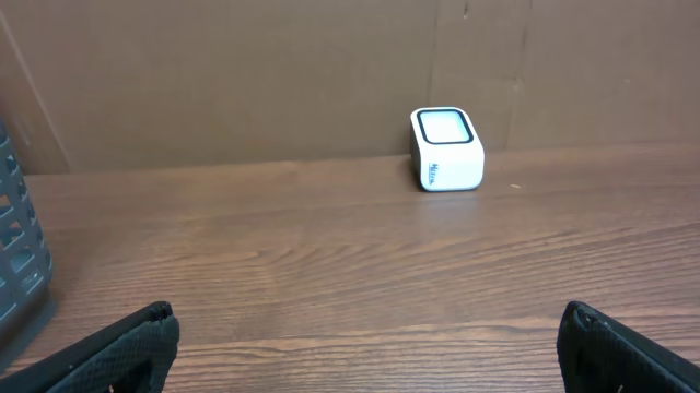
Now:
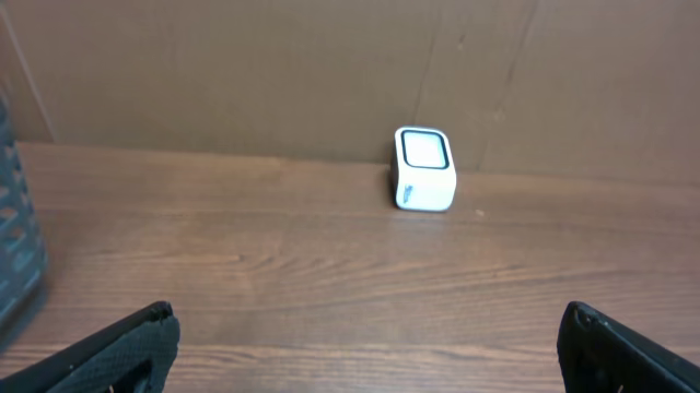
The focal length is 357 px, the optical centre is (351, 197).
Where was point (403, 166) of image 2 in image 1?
[423, 145]
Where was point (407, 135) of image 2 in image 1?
[423, 115]
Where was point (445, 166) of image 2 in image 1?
[469, 139]
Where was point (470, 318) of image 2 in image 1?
[526, 288]
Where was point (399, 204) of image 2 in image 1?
[425, 186]
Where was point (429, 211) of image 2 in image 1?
[459, 190]
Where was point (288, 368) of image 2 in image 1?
[319, 359]
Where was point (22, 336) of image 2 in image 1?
[27, 350]
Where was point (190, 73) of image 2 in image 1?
[196, 85]
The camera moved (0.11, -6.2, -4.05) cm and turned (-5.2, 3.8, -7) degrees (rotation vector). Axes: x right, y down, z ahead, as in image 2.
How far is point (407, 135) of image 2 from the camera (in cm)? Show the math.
In image 1: (423, 115)
Lens distortion: small
With the camera's turn undone = (423, 115) rotated by (5.2, -3.8, 7) degrees = (412, 90)
Parallax in y = 90 - 135 = -45 px
Pixels from centre = 90 - 197 = -107 px
Depth = (focal length * move down - pixels from centre * move ahead) / parallax = (357 * (-6.2) - (-107) * (-4.05)) / (-45) = (-2213.4 - 433.35) / (-45) = -2646.75 / (-45) = 58.8 cm
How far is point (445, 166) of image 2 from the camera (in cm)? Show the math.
In image 1: (469, 139)
Lens distortion: small
With the camera's turn undone = (469, 139) rotated by (5.2, -3.8, 7) degrees = (453, 120)
Parallax in y = 120 - 166 = -46 px
Pixels from centre = 120 - 197 = -77 px
Depth = (focal length * move down - pixels from centre * move ahead) / parallax = (357 * (-6.2) - (-77) * (-4.05)) / (-46) = (-2213.4 - 311.85) / (-46) = -2525.25 / (-46) = 54.9 cm
